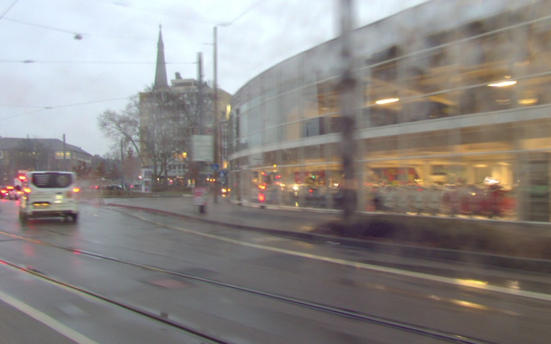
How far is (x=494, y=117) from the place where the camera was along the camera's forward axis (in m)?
12.2

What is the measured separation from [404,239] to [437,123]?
592cm

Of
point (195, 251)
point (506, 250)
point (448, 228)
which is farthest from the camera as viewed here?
point (195, 251)

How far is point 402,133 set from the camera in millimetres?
15799

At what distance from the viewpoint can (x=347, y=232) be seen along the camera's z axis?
10.8m

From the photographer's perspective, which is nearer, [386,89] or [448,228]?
[448,228]

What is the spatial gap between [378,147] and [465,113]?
4.77 m

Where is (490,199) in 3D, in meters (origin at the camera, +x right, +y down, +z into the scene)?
(7.09, 0.87, 13.83)

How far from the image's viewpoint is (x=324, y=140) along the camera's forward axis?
1854 centimetres

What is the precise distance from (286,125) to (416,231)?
15.5 meters

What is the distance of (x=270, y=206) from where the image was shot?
2295cm

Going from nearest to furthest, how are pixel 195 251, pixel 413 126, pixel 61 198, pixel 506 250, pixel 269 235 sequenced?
pixel 506 250 < pixel 269 235 < pixel 413 126 < pixel 61 198 < pixel 195 251

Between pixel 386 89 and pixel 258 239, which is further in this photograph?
pixel 386 89

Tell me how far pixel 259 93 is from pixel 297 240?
47.5 feet

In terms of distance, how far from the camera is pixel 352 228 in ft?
35.0

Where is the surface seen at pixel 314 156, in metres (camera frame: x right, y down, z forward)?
(2.04, -0.78, 22.70)

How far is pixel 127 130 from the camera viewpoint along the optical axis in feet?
259

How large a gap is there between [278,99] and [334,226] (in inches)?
552

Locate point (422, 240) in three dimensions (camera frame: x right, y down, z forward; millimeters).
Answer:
(3055, 1396, 8875)

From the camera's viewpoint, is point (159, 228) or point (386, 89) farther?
point (386, 89)

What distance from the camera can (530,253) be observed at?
23.6 ft

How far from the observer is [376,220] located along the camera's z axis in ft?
32.9

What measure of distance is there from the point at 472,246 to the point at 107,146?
3219 inches
